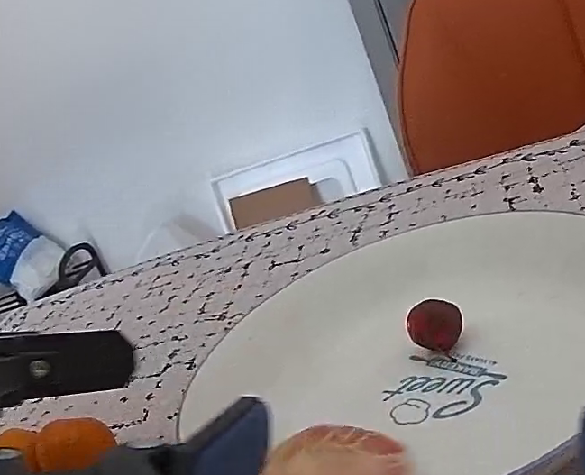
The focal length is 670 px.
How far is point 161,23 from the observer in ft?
5.878

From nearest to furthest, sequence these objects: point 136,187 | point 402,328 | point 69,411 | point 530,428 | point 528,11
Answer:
point 530,428 → point 402,328 → point 69,411 → point 528,11 → point 136,187

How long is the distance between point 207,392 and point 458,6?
2.042ft

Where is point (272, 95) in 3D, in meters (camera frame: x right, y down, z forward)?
(-0.060, -0.381, 1.803)

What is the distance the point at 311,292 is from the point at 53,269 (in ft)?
5.939

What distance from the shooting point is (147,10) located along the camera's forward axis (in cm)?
178.6

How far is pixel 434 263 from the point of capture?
338mm

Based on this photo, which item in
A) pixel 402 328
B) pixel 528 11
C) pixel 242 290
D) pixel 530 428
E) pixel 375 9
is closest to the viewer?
pixel 530 428

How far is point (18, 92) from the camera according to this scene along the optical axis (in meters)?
1.959

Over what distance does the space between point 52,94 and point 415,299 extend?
1855 mm

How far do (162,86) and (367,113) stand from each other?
23.12 inches

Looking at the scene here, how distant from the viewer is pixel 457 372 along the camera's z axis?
280mm

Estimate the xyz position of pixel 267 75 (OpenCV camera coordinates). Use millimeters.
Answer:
(-76, -435, 1784)

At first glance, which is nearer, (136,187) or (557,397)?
(557,397)

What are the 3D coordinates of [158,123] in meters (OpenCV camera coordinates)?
(-0.394, -0.324, 1.906)

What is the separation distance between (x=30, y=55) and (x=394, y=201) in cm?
173.0

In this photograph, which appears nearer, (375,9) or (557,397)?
(557,397)

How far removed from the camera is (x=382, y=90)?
1.730m

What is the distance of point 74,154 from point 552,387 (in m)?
1.949

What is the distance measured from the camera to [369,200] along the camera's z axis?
0.555 metres

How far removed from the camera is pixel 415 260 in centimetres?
34.4

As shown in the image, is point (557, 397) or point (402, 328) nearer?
point (557, 397)

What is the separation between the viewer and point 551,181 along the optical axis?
0.427 metres
